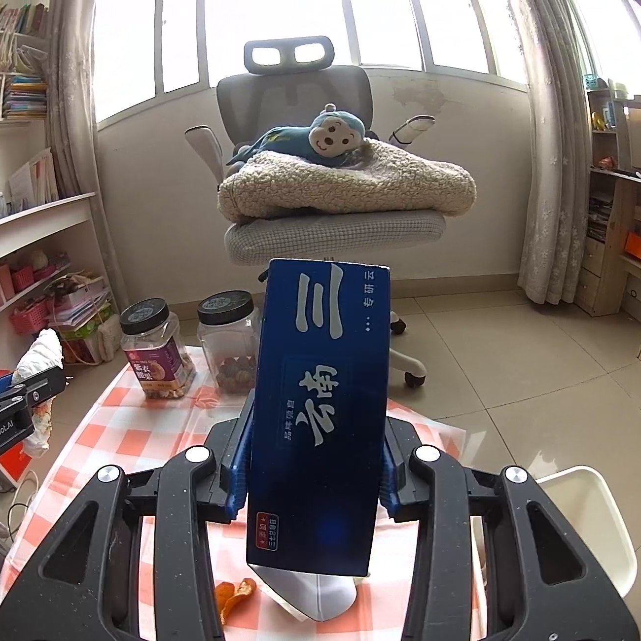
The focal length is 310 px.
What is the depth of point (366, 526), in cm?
7.9
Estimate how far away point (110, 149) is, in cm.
102.1
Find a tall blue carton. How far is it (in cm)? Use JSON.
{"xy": [323, 348], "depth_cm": 8.9}
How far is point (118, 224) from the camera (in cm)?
118.3
